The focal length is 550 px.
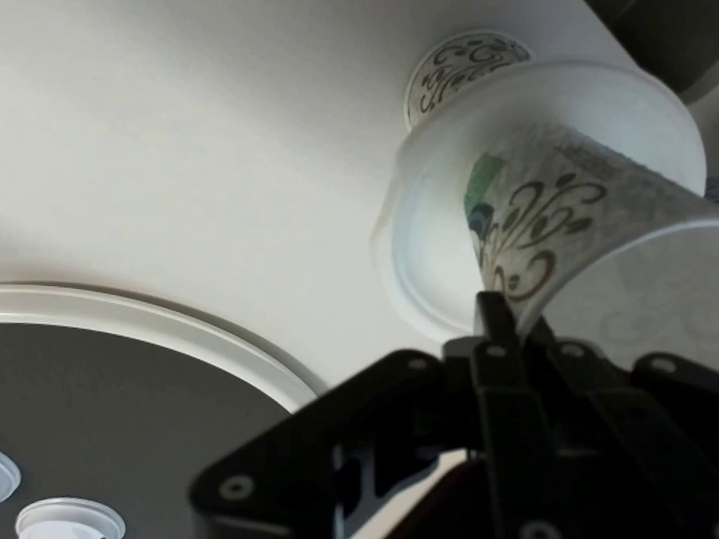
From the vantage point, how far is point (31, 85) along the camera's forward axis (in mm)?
325

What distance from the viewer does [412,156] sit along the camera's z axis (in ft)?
0.727

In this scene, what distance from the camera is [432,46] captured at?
325 mm

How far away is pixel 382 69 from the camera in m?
0.332

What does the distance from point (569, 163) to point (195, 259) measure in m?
0.303

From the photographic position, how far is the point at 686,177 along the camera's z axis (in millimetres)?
240

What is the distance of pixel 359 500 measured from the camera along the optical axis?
0.104m

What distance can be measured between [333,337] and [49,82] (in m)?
0.270

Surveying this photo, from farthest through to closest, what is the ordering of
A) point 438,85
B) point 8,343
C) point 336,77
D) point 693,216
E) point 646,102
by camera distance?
point 8,343, point 336,77, point 438,85, point 646,102, point 693,216

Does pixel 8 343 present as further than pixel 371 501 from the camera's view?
Yes

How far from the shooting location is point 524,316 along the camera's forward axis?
5.74 inches

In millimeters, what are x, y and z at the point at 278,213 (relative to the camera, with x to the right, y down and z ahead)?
(-56, -39, 392)

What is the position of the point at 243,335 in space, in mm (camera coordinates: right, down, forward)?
(-96, 55, 465)

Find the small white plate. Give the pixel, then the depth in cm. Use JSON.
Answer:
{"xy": [436, 239], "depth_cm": 24.7}

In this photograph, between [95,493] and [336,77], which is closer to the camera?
[336,77]

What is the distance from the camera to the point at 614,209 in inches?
5.90

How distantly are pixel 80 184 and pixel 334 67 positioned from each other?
0.591 ft

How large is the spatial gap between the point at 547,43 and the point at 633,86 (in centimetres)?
13.5
